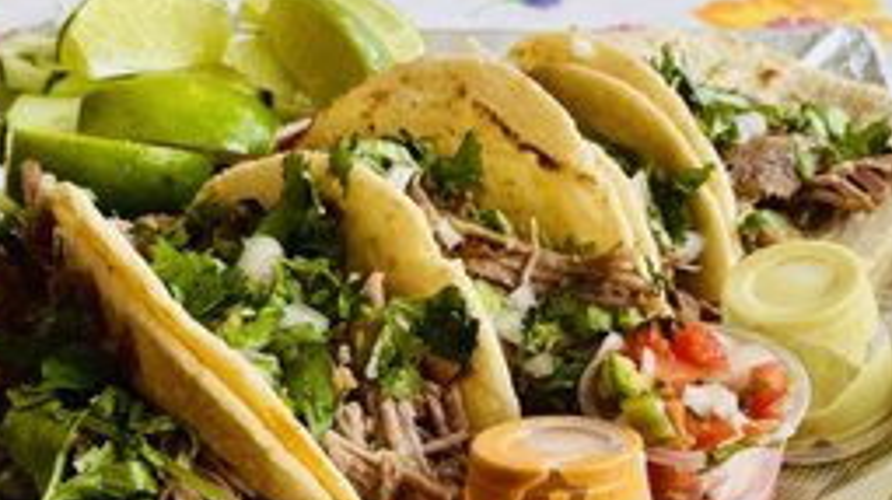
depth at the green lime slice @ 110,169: 593 mm
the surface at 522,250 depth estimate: 563 mm
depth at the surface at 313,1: 657 mm
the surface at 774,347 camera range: 537 mm
